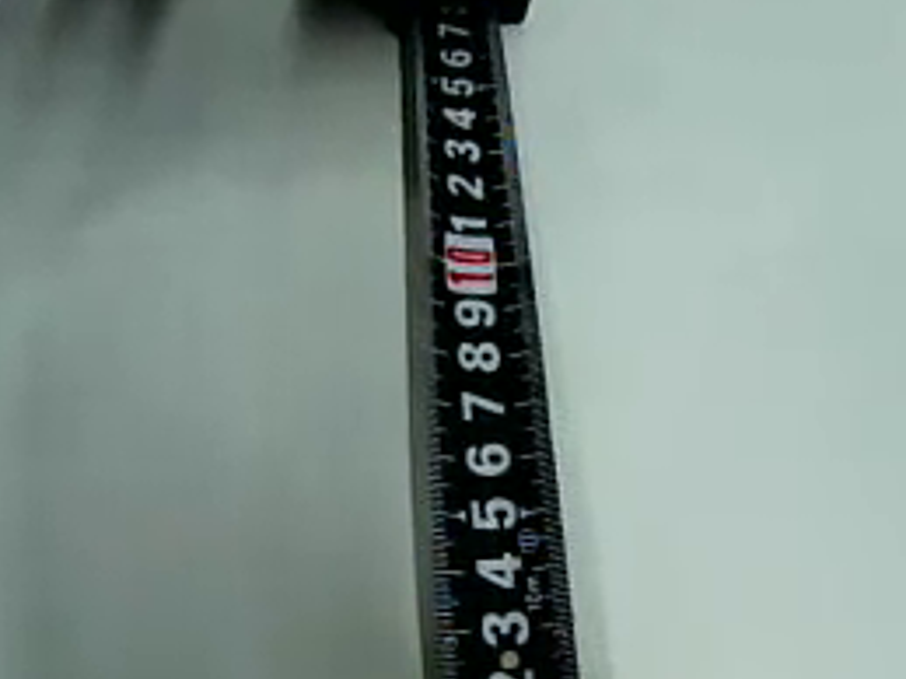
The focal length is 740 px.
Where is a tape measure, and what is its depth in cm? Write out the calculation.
Pixel: (491, 526)
Edges: (413, 418), (546, 404)
Span in pixels = √((546 − 413)² + (418 − 404)²) = 134 px
Real span ≈ 2.3 cm
Depth = focal length × real span / span in pixels = 740 × 2.3 / 134 = 12.7 cm
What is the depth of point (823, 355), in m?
0.150
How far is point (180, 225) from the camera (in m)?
0.162
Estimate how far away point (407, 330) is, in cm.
15.2
